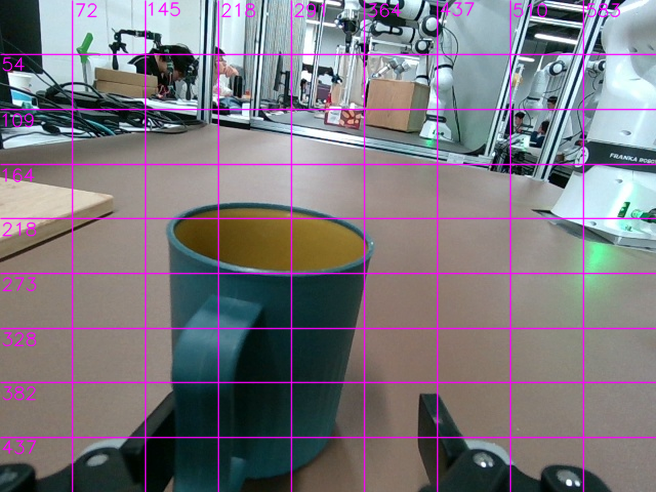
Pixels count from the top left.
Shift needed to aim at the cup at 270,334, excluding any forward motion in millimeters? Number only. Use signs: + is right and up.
(-10, 37)

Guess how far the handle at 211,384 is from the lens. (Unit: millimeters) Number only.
107

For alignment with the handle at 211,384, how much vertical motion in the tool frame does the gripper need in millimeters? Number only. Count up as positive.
31

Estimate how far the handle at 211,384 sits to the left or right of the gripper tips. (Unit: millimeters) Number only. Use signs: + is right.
-22

